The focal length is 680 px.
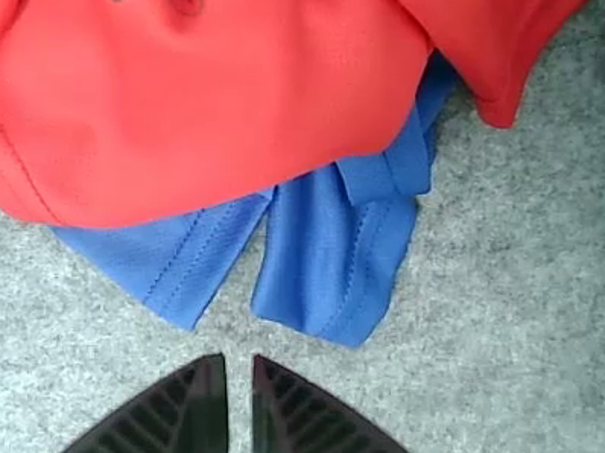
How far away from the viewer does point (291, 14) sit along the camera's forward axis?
160mm

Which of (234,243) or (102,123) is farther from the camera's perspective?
(234,243)

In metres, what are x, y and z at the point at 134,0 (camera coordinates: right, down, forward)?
(-0.038, -0.051, 0.155)

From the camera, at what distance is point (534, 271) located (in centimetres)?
24.0

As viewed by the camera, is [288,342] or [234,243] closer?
[234,243]

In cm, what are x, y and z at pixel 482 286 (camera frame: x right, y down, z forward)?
(6.2, 2.1, 24.1)

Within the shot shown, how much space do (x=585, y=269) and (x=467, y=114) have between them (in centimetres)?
6.7

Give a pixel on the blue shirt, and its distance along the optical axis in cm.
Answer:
(330, 248), 21.5 cm

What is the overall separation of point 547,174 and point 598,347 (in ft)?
0.208

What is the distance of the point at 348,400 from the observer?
249 millimetres

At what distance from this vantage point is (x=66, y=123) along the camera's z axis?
18.5 cm

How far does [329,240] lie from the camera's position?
0.700 feet

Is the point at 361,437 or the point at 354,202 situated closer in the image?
the point at 361,437

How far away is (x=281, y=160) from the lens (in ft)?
0.556

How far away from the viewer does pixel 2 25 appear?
0.186 metres

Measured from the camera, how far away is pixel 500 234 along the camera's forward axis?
0.784 feet

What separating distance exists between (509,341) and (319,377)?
6.8cm

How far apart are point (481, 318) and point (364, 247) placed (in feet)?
0.172
